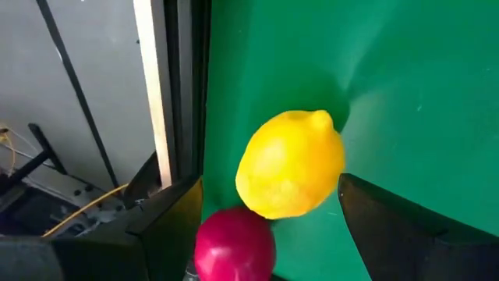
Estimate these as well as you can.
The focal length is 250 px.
### Please identify which of the red fruit at column 235, row 242 and the yellow lemon at column 289, row 162 is closest to the gripper fingertips.
yellow lemon

